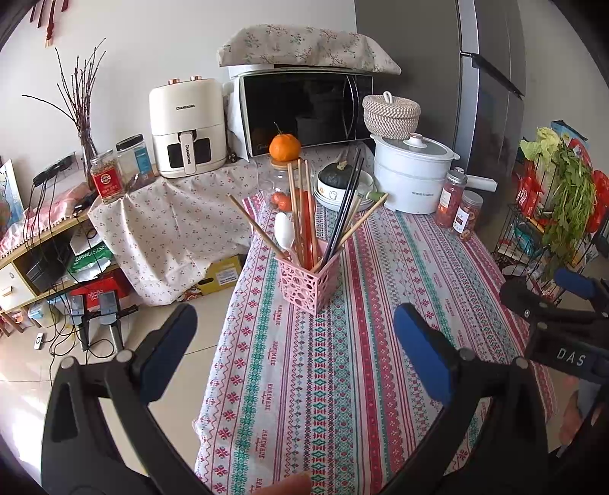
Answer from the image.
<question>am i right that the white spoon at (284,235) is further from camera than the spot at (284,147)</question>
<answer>No</answer>
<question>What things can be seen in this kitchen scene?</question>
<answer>There is an air fryer, a microwave, a fridge, a white pot, jars, a utensil holder with chopsticks and a spoon, a patterned tablecloth, and a wire basket of greens.</answer>
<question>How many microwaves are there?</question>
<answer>There is one microwave.</answer>
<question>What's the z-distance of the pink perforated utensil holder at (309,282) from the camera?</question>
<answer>It's roughly 32.7 centimetres from the lens.</answer>
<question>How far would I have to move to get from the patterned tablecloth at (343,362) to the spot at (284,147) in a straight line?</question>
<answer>Around 47.1 centimetres.</answer>
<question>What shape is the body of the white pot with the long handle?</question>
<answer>It is round, like a short cylinder.</answer>
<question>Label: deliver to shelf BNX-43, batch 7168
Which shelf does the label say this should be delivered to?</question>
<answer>Shelf BNX-43</answer>
